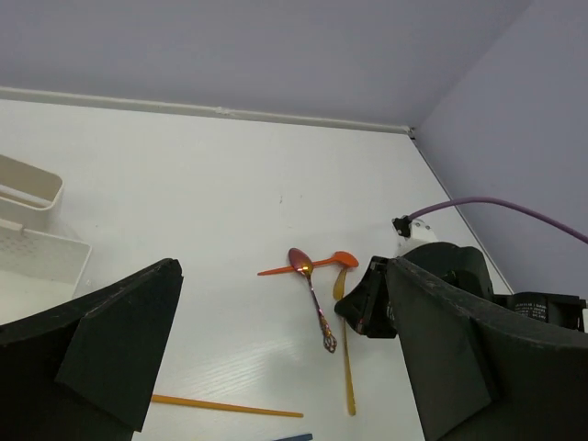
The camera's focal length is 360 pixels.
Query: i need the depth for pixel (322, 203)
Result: 0.641 m.
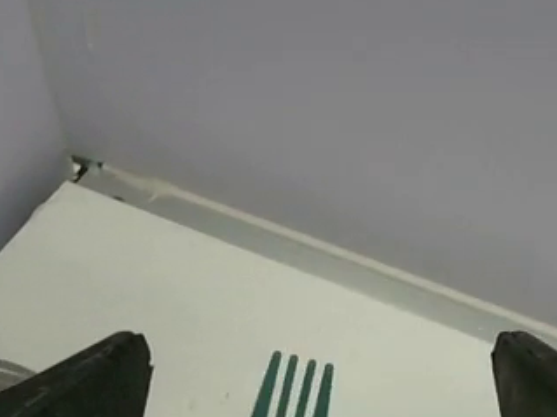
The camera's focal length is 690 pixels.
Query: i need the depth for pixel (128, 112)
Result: 0.491 m.
